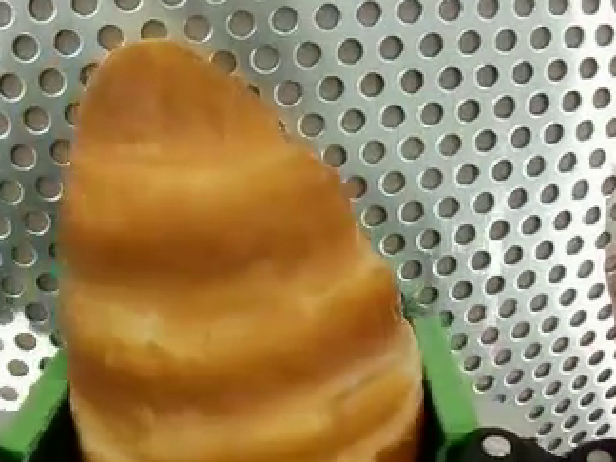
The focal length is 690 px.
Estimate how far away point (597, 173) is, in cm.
14.2
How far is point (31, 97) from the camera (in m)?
0.126
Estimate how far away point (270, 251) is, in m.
0.095
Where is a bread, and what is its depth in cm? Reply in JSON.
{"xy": [246, 373], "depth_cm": 9.2}
